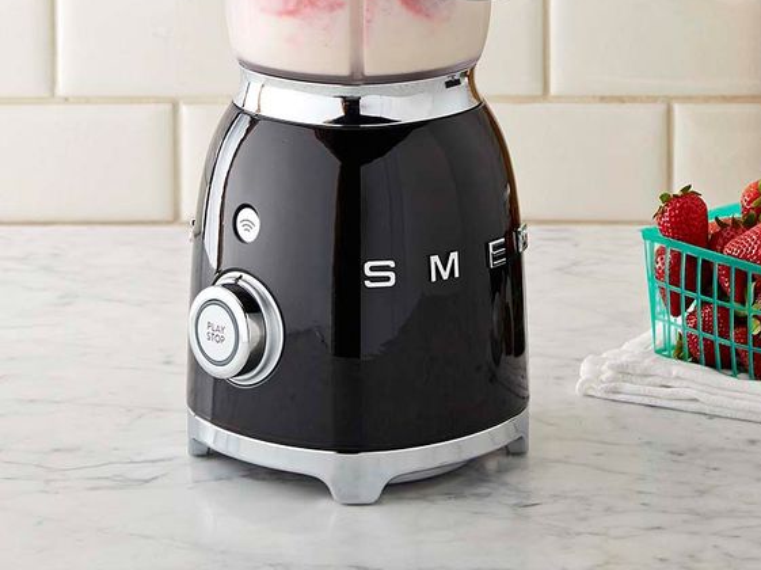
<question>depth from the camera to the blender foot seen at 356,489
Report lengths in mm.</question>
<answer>1218 millimeters</answer>
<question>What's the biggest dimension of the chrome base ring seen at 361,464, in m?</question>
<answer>0.156 meters</answer>
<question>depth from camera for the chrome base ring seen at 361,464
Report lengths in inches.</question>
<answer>47.7 inches</answer>
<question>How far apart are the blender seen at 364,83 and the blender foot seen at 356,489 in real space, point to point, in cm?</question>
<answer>19.2 centimeters</answer>
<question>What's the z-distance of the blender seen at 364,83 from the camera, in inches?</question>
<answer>47.2 inches</answer>
